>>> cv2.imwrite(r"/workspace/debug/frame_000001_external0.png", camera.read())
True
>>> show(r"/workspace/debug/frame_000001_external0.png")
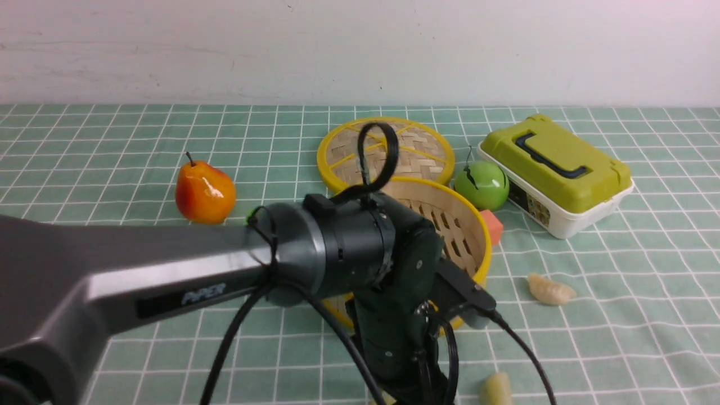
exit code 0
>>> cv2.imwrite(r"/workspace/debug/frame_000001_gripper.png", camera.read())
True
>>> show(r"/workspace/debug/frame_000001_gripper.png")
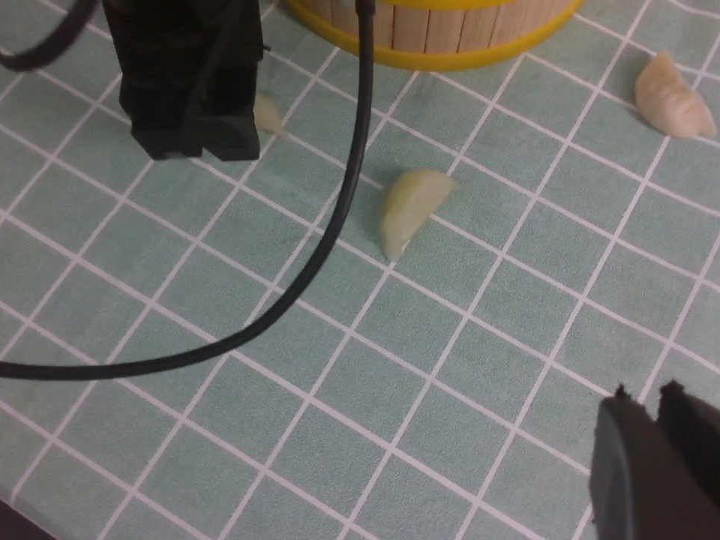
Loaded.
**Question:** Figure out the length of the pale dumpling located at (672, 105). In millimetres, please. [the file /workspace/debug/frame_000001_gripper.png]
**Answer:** 48 mm

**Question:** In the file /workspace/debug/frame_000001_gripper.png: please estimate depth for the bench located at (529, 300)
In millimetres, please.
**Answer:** 362 mm

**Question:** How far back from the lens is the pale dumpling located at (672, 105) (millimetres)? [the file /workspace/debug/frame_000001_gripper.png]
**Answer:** 379 mm

